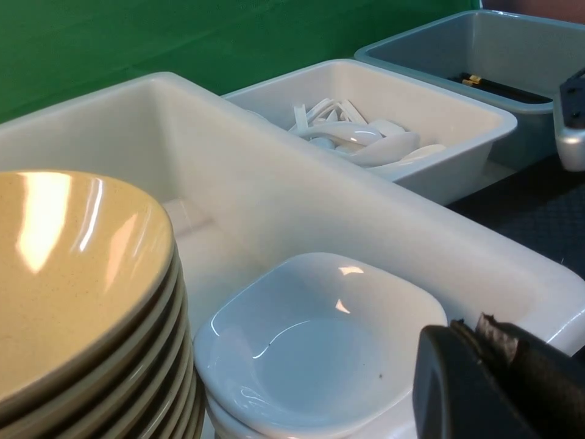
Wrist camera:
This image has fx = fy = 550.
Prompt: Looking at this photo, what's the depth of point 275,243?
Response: roughly 488 millimeters

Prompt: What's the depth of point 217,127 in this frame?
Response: roughly 506 millimeters

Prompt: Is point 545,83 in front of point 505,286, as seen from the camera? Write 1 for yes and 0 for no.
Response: 0

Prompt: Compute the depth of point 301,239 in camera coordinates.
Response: roughly 446 millimeters

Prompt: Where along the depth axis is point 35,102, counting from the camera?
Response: roughly 580 millimeters

